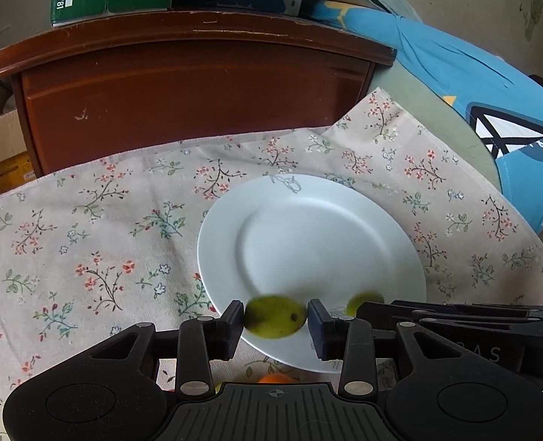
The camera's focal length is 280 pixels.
Input: So which is further, the floral tablecloth at 89,242 or the spot at pixel 347,383? Tell me briefly.
Output: The floral tablecloth at 89,242 is the more distant one.
Input: Does the gap between the lens and the spot at pixel 192,17 exceed 300 mm?
Output: No.
Input: Q: distance between the brown wooden cabinet at 187,81 and the floral tablecloth at 89,242? Tell me briefly.
Output: Roughly 184 mm.
Input: Identify the one closer to the camera: the white plate at 314,220 or the blurred green mango at 274,316. Tell me briefly.
Output: The blurred green mango is closer to the camera.
Input: Who is nearer to the camera, the brown wooden cabinet at 187,81 or the spot at pixel 361,152? Tell me briefly.
Output: Pretty sure it's the brown wooden cabinet at 187,81.
